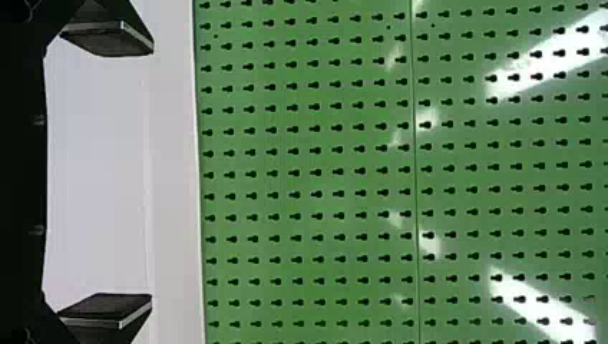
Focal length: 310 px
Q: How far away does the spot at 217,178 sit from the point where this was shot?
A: 71.4cm or so.
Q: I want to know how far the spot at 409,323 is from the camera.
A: Its depth is about 68.6cm.
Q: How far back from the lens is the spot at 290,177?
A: 70.4cm, roughly.
